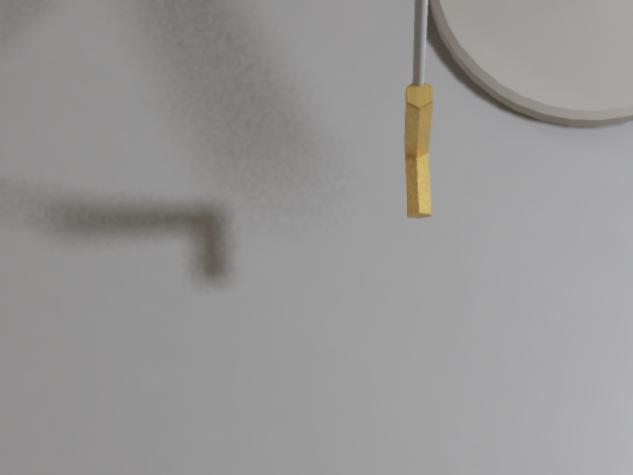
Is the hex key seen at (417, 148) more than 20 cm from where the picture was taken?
yes

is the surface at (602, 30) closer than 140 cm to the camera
yes

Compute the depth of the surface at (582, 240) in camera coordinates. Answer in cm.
59.8 cm

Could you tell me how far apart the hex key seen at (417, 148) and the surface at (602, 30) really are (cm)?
17.0 cm

